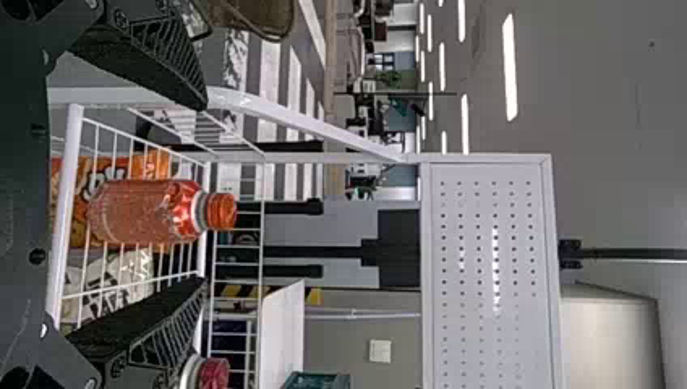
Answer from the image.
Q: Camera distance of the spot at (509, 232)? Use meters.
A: About 0.513 meters.
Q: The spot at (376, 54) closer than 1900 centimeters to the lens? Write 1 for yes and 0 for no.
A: 1
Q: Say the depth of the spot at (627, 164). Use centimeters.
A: About 220.3 centimeters.
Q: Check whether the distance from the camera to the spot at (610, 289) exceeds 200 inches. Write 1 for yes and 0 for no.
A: 0
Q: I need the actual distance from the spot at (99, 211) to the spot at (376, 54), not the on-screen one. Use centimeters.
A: About 887.6 centimeters.
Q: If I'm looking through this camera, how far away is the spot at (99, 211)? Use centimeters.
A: About 33.4 centimeters.
